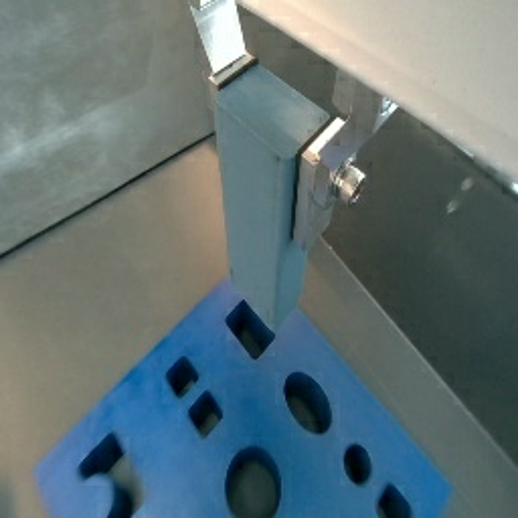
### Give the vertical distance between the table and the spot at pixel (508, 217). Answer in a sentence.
Its height is 0.132 m.

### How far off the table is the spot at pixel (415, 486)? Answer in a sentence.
It's 0.049 m up.

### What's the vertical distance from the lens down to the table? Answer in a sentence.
It's 0.313 m up.

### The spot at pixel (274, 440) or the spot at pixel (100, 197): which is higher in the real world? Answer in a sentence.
The spot at pixel (274, 440) is higher.

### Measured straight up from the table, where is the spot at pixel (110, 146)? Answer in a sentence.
Its height is 0.032 m.

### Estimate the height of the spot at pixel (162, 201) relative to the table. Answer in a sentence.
It's 0.000 m up.

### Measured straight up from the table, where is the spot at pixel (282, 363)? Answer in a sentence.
It's 0.049 m up.

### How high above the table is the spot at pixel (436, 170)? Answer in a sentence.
Its height is 0.123 m.

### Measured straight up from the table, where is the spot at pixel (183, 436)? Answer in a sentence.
Its height is 0.049 m.

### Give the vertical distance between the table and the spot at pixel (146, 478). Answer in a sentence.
It's 0.049 m up.

